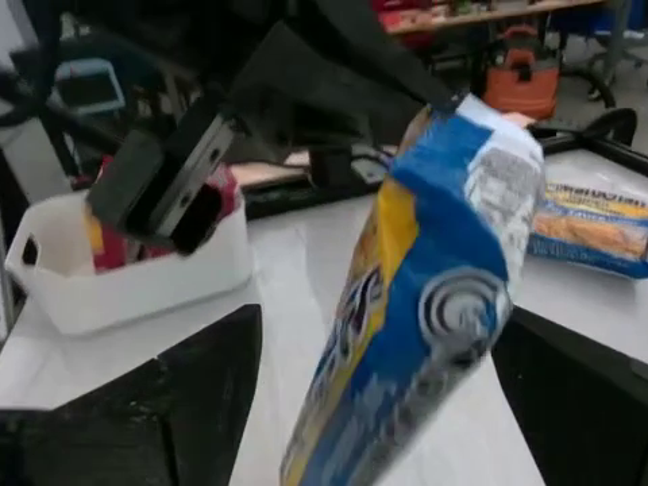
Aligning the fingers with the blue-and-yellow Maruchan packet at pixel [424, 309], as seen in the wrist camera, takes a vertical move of 2cm up.
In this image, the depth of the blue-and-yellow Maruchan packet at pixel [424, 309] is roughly 7cm.
